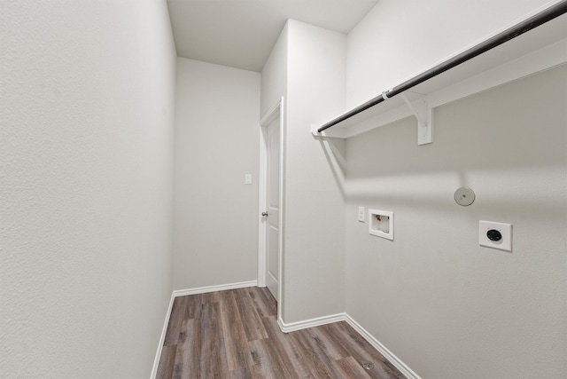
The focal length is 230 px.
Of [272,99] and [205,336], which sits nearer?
[205,336]

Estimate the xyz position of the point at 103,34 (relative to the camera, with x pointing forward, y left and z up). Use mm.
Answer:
(657, 504, 434)

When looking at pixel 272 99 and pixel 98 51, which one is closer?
pixel 98 51

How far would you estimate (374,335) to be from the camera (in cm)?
172

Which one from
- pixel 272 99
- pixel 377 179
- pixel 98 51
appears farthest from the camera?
pixel 272 99

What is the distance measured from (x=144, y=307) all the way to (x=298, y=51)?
208cm

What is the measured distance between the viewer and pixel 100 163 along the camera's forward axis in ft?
2.16

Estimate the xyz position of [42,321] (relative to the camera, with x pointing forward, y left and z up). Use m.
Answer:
(0.41, 0.42, -0.23)

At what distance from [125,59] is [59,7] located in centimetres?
44

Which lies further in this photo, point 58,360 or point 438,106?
point 438,106

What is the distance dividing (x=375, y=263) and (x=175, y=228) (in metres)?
2.01

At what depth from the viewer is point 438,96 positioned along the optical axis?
48.9 inches

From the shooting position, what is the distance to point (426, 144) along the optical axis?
4.42ft

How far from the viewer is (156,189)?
1.51m

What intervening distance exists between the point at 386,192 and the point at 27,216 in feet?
5.56

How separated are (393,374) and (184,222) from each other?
2.22m

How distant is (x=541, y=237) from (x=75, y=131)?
5.02 ft

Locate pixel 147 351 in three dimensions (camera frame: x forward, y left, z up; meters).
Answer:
(1.25, 0.72, -0.86)

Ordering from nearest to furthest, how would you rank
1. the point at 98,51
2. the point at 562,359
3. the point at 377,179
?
the point at 98,51 < the point at 562,359 < the point at 377,179

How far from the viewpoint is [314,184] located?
197 centimetres

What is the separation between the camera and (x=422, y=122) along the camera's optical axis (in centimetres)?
133

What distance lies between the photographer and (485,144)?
1074 millimetres

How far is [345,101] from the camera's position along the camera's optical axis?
6.86 feet
